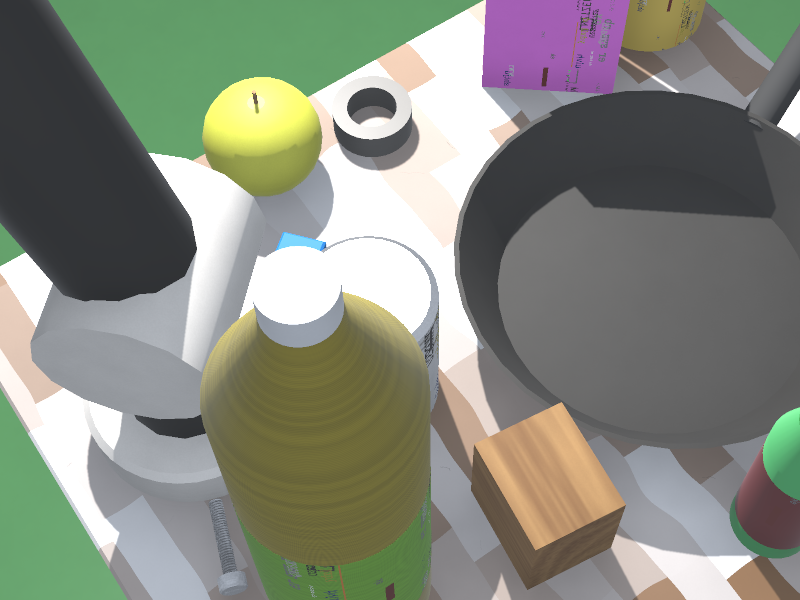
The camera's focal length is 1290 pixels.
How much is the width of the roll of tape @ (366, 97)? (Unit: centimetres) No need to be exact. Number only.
5
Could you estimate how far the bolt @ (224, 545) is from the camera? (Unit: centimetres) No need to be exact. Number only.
69
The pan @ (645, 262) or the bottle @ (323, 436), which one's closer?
bottle
